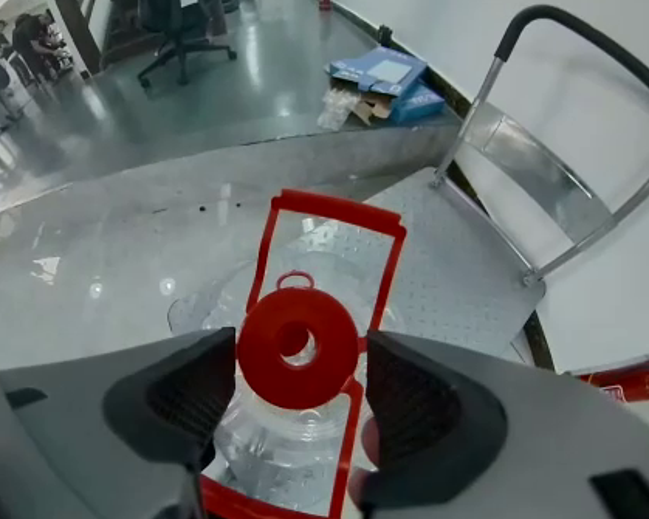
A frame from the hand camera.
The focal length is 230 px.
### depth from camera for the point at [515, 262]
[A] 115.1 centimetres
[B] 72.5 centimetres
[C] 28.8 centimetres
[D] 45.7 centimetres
B

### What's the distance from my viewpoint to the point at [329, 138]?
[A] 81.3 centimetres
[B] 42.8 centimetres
A

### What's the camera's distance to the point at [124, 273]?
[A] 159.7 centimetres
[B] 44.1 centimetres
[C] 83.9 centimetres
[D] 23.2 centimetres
C

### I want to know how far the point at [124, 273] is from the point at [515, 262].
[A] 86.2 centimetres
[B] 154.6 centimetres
B

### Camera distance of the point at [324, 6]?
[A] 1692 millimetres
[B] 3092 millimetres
A

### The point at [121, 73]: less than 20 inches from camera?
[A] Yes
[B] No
B

